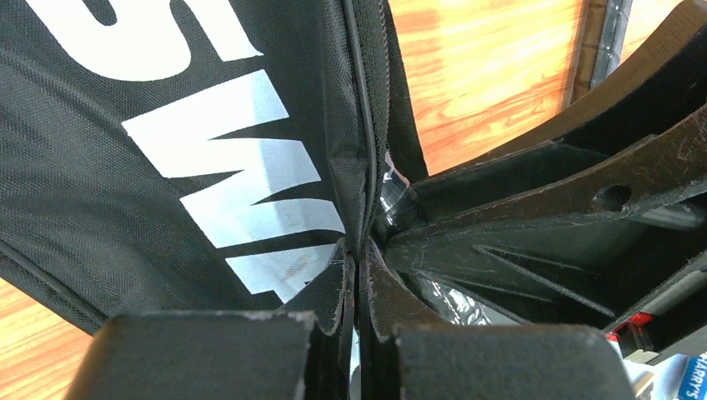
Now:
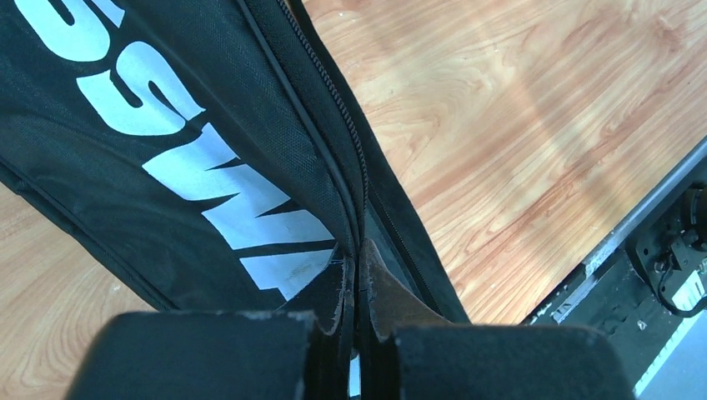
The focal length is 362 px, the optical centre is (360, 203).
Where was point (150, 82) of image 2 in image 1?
out of view
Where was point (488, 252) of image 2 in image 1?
[433, 140]
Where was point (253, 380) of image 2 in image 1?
on the gripper
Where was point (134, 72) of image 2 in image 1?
out of view
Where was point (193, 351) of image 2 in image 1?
on the gripper
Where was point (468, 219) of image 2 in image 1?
[423, 87]
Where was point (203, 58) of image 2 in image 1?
out of view
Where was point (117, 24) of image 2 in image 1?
out of view
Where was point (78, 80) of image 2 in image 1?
out of view
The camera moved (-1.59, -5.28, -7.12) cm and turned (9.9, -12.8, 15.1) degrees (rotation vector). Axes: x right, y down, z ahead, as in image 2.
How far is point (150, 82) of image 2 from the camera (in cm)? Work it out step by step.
Same point in image 1: out of view, so can't triangulate
Estimated depth: about 18.9 cm
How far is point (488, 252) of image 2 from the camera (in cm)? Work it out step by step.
Same point in image 1: (433, 140)
Lens distortion: small
With the camera's turn undone = (433, 140) rotated by (-9.9, 12.8, -15.1) degrees = (507, 172)
Disparity in y = 172 - 252 = -80 px
Pixels from centre = 172 - 203 = -31 px
Depth = (focal length * move down - pixels from centre * move ahead) / disparity = (362 * (-5.28) - (-31) * (-7.12)) / (-80) = (-1911.36 - 220.72) / (-80) = -2132.08 / (-80) = 26.7 cm
